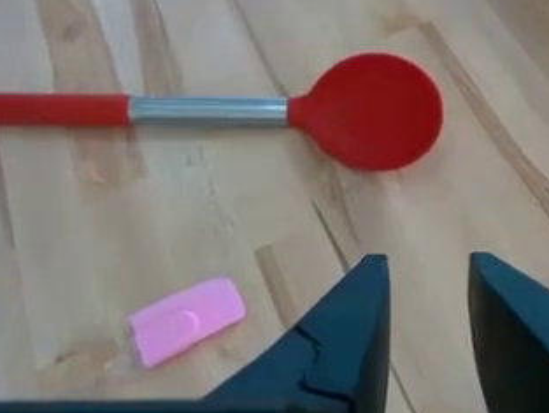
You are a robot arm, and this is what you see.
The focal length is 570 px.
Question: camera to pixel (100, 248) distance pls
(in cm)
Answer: Close to 36.7 cm.

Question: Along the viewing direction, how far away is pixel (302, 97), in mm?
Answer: Estimated at 370 mm.

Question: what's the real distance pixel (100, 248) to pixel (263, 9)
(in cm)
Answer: approx 20.5 cm

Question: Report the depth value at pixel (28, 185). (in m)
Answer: It's 0.399 m away.

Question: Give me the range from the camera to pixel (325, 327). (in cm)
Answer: Estimated at 7.5 cm.

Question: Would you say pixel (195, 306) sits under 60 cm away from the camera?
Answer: yes

